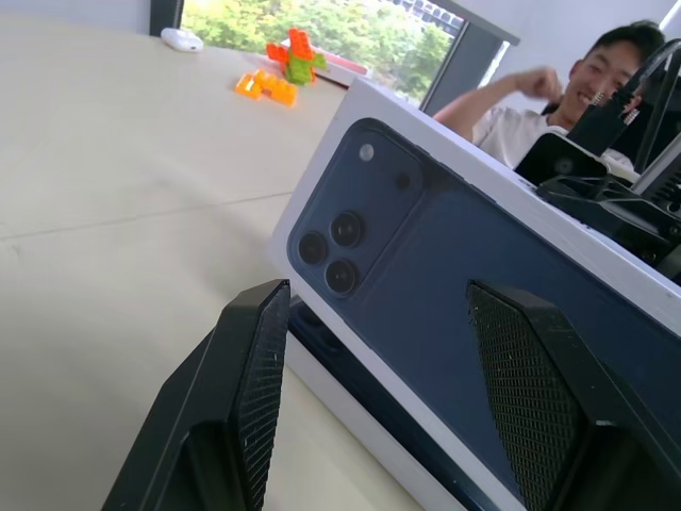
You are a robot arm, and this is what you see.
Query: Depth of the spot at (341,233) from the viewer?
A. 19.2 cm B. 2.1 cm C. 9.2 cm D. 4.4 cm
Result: A
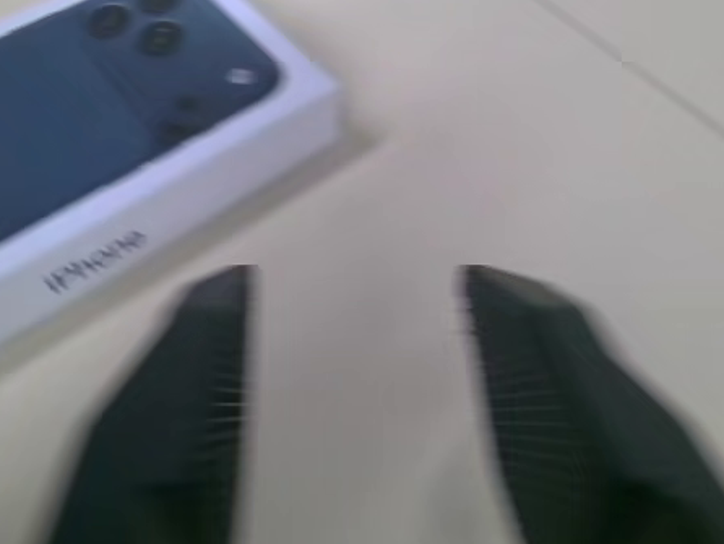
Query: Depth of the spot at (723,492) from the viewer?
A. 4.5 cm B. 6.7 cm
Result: B
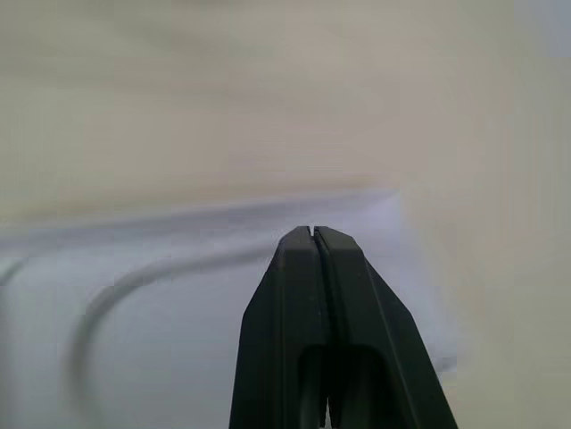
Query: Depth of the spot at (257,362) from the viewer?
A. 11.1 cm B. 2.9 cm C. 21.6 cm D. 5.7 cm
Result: D
